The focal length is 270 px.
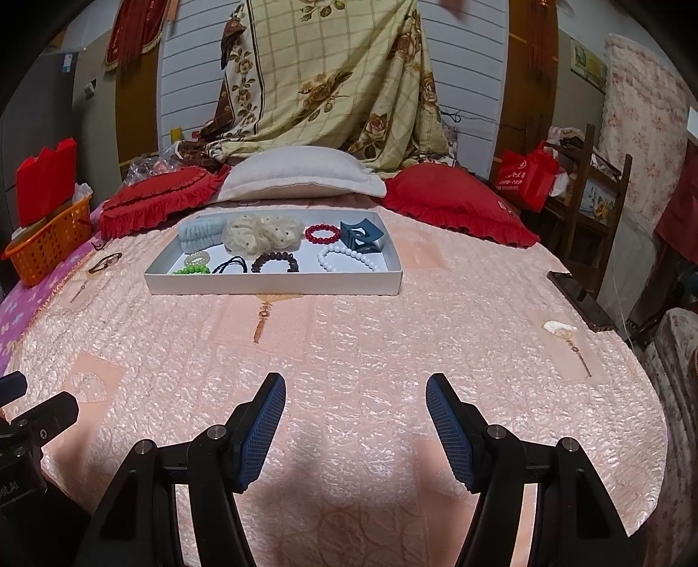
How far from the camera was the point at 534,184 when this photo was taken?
0.871 m

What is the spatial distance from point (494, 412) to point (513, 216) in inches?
19.37

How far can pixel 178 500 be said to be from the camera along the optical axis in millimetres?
124

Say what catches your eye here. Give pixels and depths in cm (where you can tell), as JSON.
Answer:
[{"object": "red bead bracelet", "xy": [323, 233]}, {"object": "dark bead bracelet", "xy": [275, 262]}, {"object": "white bead bracelet", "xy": [347, 257]}, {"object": "cream dotted scrunchie", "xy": [262, 233], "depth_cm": 37.5}, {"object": "white pillow", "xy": [301, 175], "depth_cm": 52.2}, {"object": "dark phone", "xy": [580, 301], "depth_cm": 34.6}]

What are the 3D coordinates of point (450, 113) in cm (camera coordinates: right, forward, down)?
(46.7, 95.4, -92.8)

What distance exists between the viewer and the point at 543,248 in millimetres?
499

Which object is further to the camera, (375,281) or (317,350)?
(375,281)

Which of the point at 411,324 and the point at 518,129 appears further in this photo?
the point at 518,129

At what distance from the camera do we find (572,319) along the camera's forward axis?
316mm

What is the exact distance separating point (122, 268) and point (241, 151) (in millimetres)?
719

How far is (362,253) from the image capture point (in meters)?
0.395

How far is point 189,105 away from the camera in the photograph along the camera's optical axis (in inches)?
34.29

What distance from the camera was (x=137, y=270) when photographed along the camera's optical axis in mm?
334

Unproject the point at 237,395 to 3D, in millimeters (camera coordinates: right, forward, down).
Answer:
(-96, 204, 72)

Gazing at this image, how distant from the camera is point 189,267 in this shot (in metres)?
0.334

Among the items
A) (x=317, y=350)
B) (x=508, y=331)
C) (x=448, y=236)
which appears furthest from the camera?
(x=448, y=236)

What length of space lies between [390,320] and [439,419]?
0.197 metres

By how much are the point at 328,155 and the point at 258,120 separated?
65.4cm
